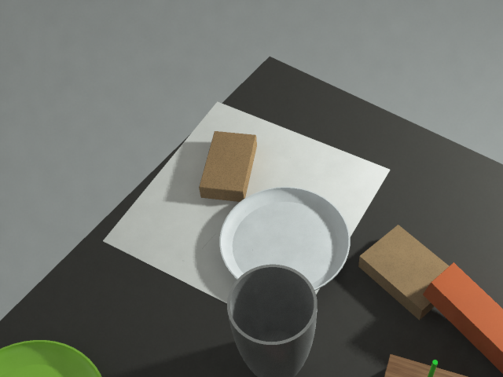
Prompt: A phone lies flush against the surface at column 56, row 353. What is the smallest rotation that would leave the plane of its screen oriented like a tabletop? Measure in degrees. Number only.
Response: 27

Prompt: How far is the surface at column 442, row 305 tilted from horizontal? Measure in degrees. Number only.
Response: 90

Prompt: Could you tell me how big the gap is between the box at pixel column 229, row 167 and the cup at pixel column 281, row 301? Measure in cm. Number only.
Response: 19.7

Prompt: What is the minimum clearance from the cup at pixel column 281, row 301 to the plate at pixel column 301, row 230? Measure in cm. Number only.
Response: 3.6

